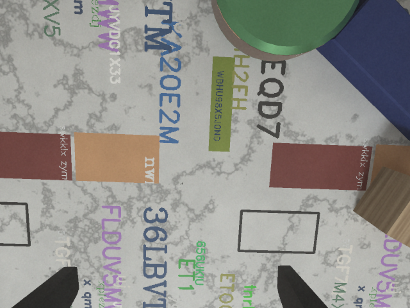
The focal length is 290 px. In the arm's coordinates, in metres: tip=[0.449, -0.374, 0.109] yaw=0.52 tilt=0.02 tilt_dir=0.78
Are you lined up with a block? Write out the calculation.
Block: pixel (388, 205)
Going straight down, the gripper lands at: (187, 191)
Gap right in the picture ~ 0.133 m
Gap up in the picture ~ -0.001 m
Picture right, in the arm's axes = (cos(yaw), sin(yaw)) = (cos(0.52), sin(0.52)) = (0.868, 0.497)
Picture up, in the arm's axes = (-sin(yaw), cos(yaw)) = (-0.497, 0.868)
Move = gap right * picture right + gap up * picture up = 0.133 * (0.868, 0.497) + (-0.001) * (-0.497, 0.868) = (0.116, 0.065) m
Target = tip + move = (0.449, -0.374) + (0.116, 0.065) = (0.565, -0.309) m
Length of the move = sqrt(0.116**2 + 0.065**2) = 0.133 m
Lined up (within 0.02 m)? 0.133 >= 0.02, so no
